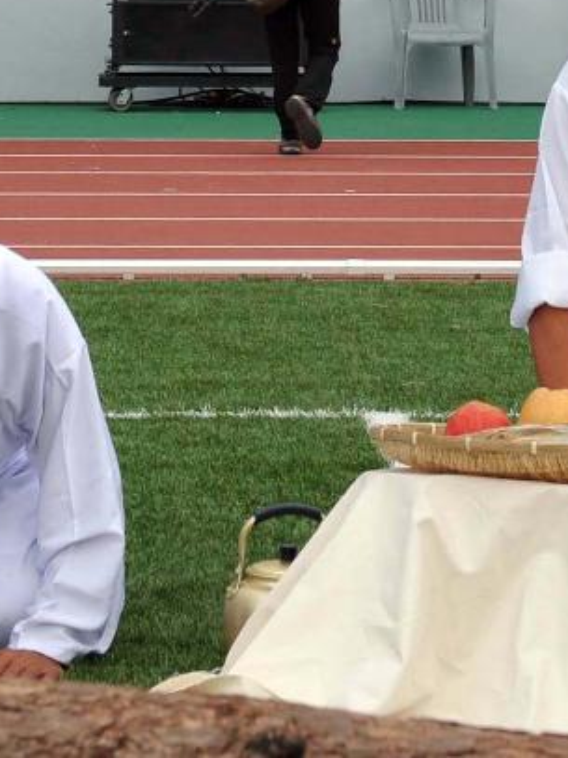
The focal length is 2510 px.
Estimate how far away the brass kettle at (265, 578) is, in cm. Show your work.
Endpoints: (321, 509), (223, 649)
Real size ≈ 29.8 cm
Apparent size = √((321 − 223)² + (649 − 509)²) = 171 px
Depth = focal length × real size ÷ apparent size = 2510 × 29.8 ÷ 171 = 437.4 cm
